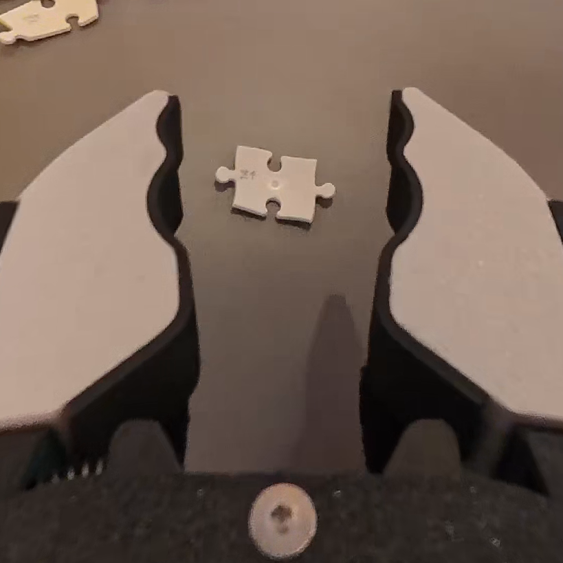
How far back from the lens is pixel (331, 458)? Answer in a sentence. The camera is separated from pixel (331, 458) by 7.2in.
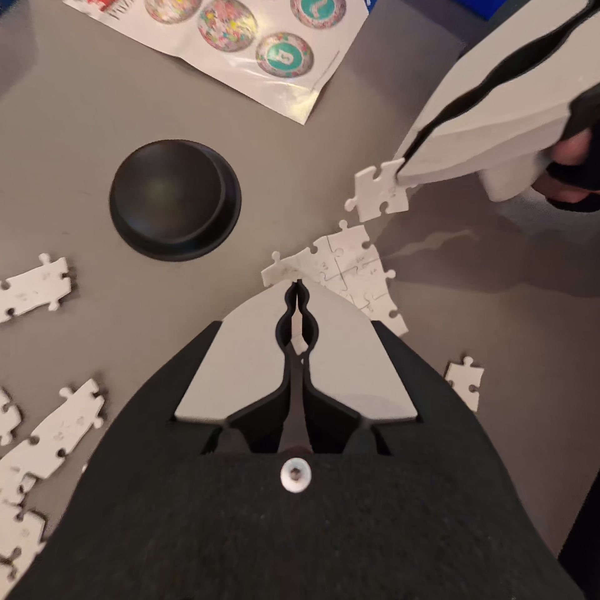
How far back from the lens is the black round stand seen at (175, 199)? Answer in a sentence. The camera is separated from the black round stand seen at (175, 199) by 6.6in.
